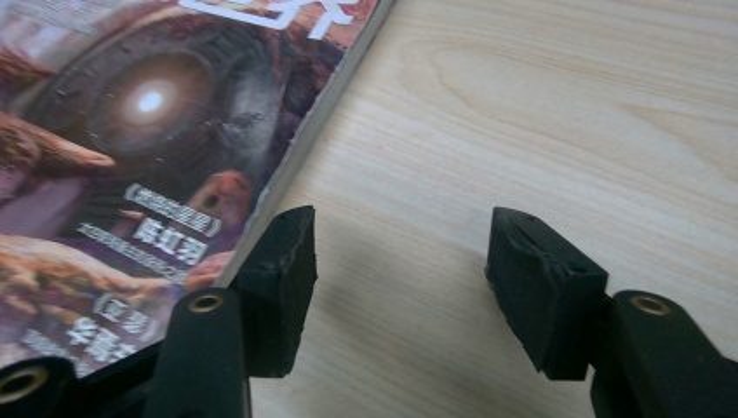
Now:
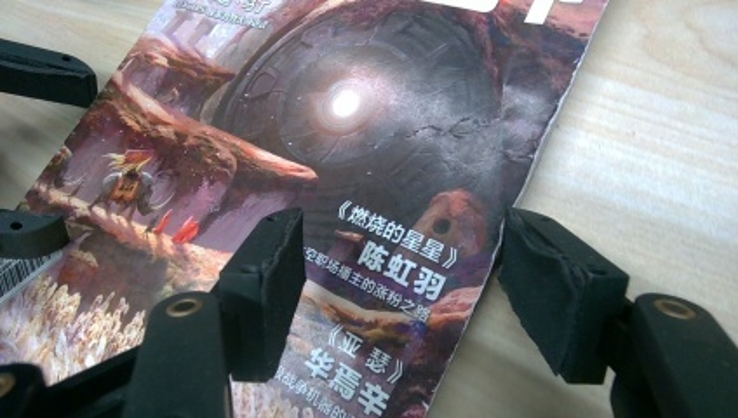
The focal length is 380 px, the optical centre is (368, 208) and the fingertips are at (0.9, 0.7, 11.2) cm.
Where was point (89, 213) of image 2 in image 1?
out of view
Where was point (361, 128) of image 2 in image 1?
[160, 121]
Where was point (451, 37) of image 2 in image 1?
[248, 48]
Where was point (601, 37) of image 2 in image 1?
[369, 66]
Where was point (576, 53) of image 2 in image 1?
[337, 61]
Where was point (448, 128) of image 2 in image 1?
[232, 120]
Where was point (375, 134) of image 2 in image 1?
[171, 127]
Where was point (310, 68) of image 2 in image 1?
[125, 70]
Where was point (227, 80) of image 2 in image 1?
[44, 78]
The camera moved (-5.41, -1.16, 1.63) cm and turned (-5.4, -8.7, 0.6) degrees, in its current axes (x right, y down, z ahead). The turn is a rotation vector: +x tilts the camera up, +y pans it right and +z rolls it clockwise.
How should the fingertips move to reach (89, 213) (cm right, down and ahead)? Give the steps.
Same point in image 1: out of view, so can't triangulate
Depth ≈ 15.1 cm
Right of the camera = (x − centre x) × depth ÷ focal length = (89 − 368) × 15.1 ÷ 380 = -11.1 cm
Down from the camera = (y − centre y) × depth ÷ focal length = (213 − 208) × 15.1 ÷ 380 = 0.2 cm
Offset = (right, down, depth) − fingertips = (-11.1, 0.2, 15.1) − (0.9, 0.7, 11.2) = (-12.0, -0.5, 3.9) cm
Between the fingers? no
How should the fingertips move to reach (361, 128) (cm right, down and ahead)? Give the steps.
Same point in image 1: (160, 121)
Lens distortion: small
Without the rotation = (160, 121) rotated by (5.4, 8.7, -0.6) degrees = (225, 91)
Disparity in x = 225 − 361 = -136 px
Pixels from centre = 225 − 368 = -143 px
Depth = (focal length × move right − pixels from centre × move ahead) ÷ disparity = (380 × (-5.41) − (-143) × 1.63) ÷ (-136) = (-2055.8 − (-233.09)) ÷ (-136) = -1822.71 ÷ (-136) = 13.4 cm
Right of the camera = (x − centre x) × depth ÷ focal length = (361 − 368) × 13.4 ÷ 380 = -0.2 cm
Down from the camera = (y − centre y) × depth ÷ focal length = (128 − 208) × 13.4 ÷ 380 = -2.8 cm
Offset = (right, down, depth) − fingertips = (-0.2, -2.8, 13.4) − (0.9, 0.7, 11.2) = (-1.1, -3.5, 2.2) cm
Between the fingers? no
